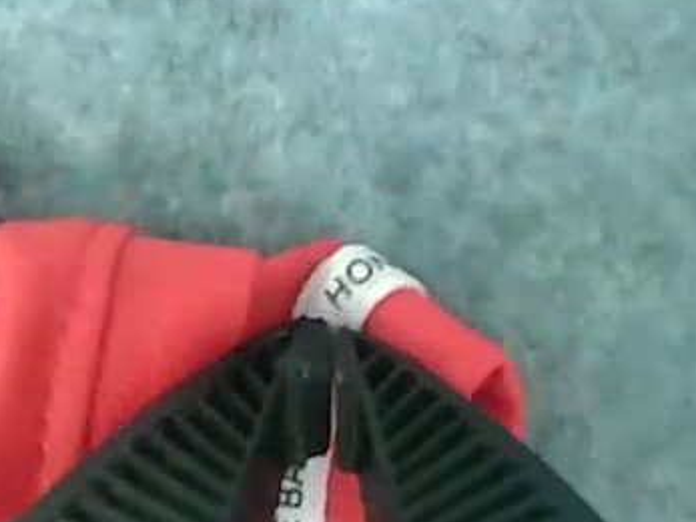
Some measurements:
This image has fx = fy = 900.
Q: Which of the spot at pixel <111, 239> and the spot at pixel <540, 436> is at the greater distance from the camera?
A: spot at pixel <540, 436>
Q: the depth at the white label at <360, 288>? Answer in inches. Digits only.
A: 4.7
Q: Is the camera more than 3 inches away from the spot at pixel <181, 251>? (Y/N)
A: Y
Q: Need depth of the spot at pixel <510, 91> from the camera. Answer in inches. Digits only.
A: 4.8
